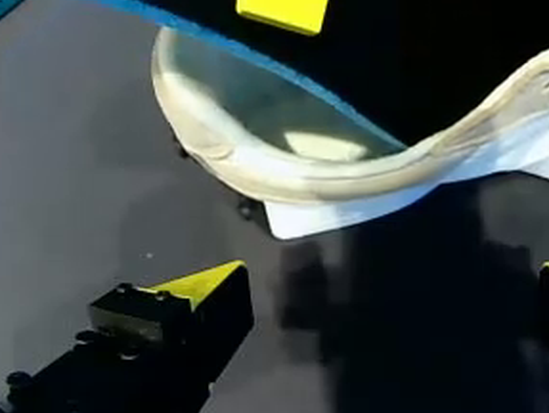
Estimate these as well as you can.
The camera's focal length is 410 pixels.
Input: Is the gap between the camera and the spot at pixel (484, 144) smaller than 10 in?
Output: yep
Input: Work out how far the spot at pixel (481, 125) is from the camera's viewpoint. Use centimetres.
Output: about 9.9 cm
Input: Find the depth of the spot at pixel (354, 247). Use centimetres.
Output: about 20.3 cm
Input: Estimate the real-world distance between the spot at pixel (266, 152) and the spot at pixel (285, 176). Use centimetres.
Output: about 1.0 cm
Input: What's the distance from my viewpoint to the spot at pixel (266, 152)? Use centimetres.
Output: about 12.4 cm
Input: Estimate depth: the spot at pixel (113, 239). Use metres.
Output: about 0.254 m
